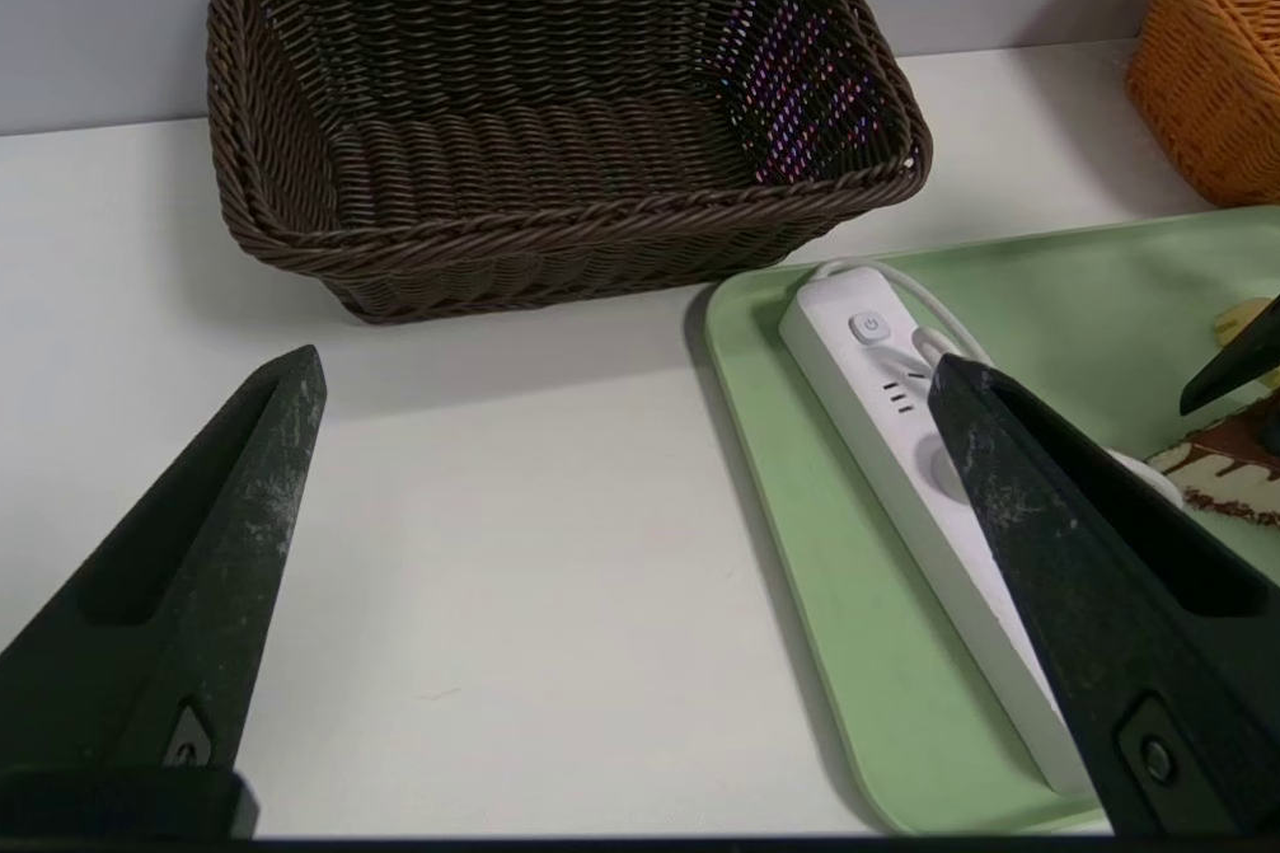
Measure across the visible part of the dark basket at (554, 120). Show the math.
Real size ≈ 29.9 cm
Edges: (211, 130), (925, 130)
Size in the image = 925 - 211 = 714 px
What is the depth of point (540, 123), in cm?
46.7
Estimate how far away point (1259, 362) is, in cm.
33.5
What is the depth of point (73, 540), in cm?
34.3
